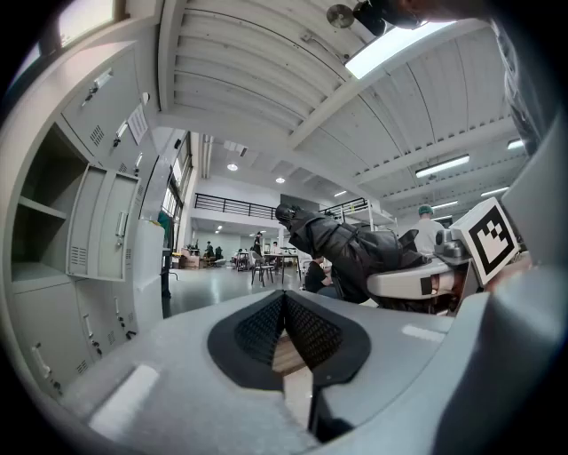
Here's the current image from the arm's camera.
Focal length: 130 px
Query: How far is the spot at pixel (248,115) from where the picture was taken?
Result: The spot at pixel (248,115) sits about 1.51 m away.
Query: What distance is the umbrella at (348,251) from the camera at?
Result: Around 0.18 m.
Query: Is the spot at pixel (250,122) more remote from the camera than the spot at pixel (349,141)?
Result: No
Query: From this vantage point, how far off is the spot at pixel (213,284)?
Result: 2.70 m from the camera.
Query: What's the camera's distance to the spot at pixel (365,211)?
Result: About 2.24 m.
